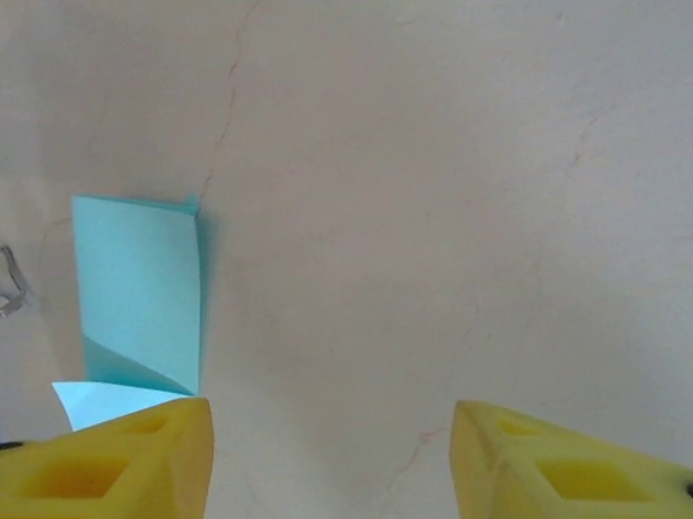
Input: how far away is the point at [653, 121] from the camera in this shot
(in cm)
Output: 16.2
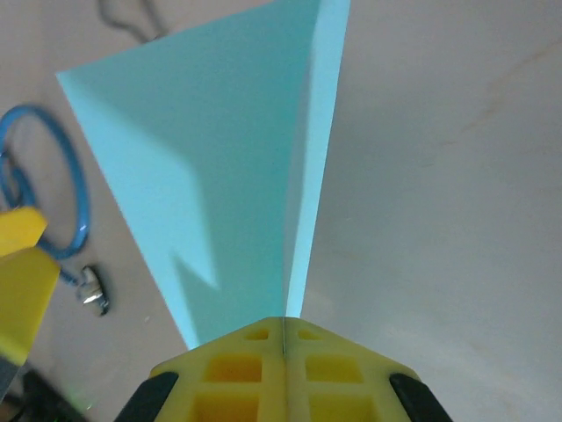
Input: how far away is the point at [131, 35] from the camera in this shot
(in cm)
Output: 22.8
